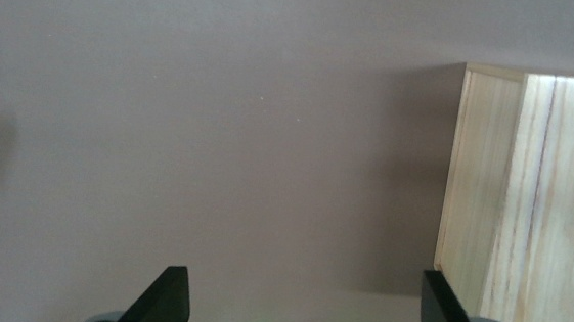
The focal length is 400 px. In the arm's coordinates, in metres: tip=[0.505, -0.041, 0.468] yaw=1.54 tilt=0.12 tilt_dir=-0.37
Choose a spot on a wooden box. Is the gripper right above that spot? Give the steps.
Wooden box: at (552, 221)
Going straight down, the gripper lands at: (336, 122)
Error right in the image ≈ 0.242 m
Error up in the image ≈ -0.081 m
Image right, in the arm's axes = (cos(yaw), sin(yaw)) = (cos(1.54), sin(1.54)) = (0.031, 1.000)
Image up, in the arm's axes = (-sin(yaw), cos(yaw)) = (-1.000, 0.031)
Move = error right × image right + error up × image up = 0.242 × (0.031, 1.000) + (-0.081) × (-1.000, 0.031) = (0.089, 0.239) m
New position = tip + move = (0.505, -0.041) + (0.089, 0.239) = (0.594, 0.198) m
Length of the move = √(0.089² + 0.239²) = 0.255 m
Lined up (within 0.02 m)? 0.255 ≥ 0.02, so no
